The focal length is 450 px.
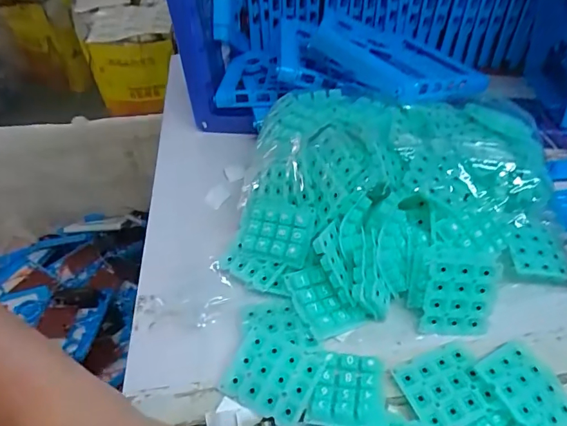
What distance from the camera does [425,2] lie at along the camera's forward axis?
557 mm

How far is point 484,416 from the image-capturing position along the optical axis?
28.5cm

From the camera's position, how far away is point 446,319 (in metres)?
0.331

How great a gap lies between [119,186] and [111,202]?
78mm

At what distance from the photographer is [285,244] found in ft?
1.181

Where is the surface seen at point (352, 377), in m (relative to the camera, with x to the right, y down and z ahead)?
(0.048, 0.113, 0.306)

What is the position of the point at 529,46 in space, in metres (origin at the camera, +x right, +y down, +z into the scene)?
(0.305, -0.205, 0.552)

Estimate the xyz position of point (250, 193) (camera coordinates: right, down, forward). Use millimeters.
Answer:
(-28, -17, 383)

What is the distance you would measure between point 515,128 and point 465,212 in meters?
0.118

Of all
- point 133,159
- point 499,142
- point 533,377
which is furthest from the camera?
point 133,159

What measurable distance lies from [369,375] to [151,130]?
3.021ft

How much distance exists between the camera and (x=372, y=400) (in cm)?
29.1

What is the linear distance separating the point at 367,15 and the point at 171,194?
0.341 meters

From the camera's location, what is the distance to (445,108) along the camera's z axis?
0.432 meters

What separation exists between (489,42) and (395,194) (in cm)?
35.0

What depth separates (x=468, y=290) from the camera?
322mm

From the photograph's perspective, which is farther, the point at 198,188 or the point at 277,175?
the point at 198,188

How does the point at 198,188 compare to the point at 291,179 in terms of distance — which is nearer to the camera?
the point at 291,179

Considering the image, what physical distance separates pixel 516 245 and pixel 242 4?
1.499 ft

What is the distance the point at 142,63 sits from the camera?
1421 millimetres

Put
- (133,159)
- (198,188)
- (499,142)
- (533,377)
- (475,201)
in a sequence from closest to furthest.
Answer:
1. (533,377)
2. (475,201)
3. (499,142)
4. (198,188)
5. (133,159)

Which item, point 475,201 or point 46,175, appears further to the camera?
point 46,175

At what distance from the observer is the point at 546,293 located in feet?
1.162
